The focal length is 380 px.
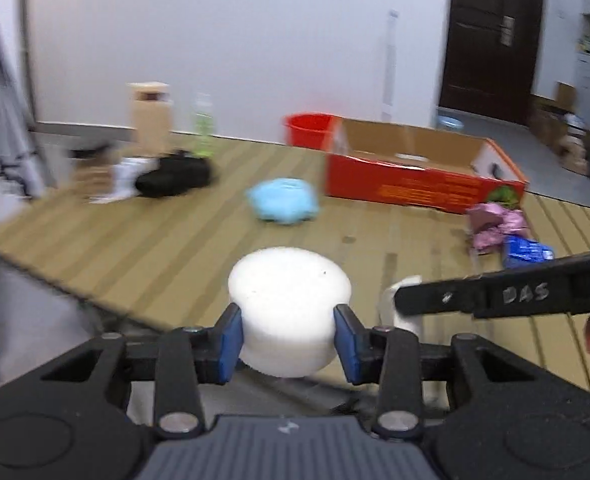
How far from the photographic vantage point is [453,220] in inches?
21.39

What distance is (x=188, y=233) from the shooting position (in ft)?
1.584

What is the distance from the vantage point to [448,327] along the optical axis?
35.3 cm

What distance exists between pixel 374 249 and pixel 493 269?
0.161m

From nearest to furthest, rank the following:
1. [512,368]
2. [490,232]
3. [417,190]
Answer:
[512,368] < [490,232] < [417,190]

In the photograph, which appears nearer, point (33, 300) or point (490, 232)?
point (490, 232)

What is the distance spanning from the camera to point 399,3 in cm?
141.5

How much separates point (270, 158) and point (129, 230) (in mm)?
328

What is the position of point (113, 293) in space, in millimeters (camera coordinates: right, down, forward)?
(-198, 60, 374)

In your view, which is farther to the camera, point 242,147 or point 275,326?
point 242,147

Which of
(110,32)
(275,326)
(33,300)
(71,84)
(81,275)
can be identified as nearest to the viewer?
(275,326)

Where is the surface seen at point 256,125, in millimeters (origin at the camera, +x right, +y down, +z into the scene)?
(-208, -609, 1937)

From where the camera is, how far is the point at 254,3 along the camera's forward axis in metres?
1.597

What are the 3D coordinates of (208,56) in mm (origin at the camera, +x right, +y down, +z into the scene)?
(-465, -983, 1817)

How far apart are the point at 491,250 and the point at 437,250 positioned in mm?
81

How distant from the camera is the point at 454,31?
321.3cm

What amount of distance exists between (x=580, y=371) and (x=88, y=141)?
74.6cm

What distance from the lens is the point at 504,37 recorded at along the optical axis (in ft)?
9.970

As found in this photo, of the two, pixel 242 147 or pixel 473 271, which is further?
pixel 242 147

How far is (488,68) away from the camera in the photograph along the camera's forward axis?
3276 mm

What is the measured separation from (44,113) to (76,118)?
0.453 m

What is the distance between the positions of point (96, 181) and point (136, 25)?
6.079 feet

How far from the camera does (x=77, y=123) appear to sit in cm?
237.5
